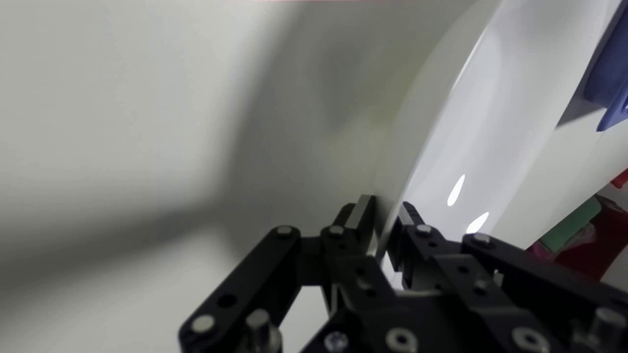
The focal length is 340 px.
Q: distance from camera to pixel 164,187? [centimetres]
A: Roughly 13.9 cm from the viewpoint.
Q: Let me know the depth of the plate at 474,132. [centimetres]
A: 23.1 cm from the camera.
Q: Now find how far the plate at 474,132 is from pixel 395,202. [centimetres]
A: About 12.5 cm.
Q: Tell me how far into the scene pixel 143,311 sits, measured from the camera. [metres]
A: Around 0.164 m.
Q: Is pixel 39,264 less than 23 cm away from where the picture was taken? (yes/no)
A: yes
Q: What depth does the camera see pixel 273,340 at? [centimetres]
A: I'd say 8.5 cm.
